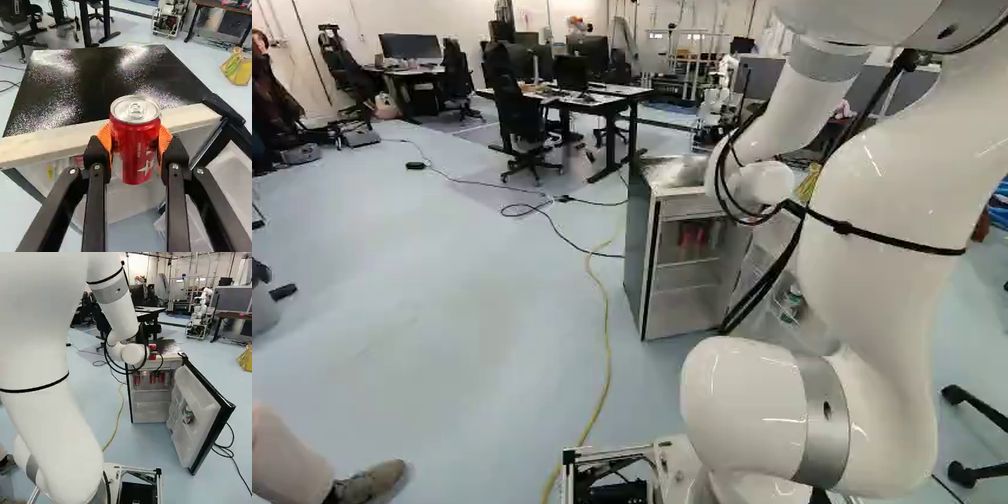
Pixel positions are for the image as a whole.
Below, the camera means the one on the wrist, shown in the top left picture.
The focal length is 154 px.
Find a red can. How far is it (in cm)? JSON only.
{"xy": [135, 145], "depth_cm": 17.0}
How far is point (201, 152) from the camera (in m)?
0.44
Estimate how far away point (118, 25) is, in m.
3.04
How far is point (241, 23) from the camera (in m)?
2.61
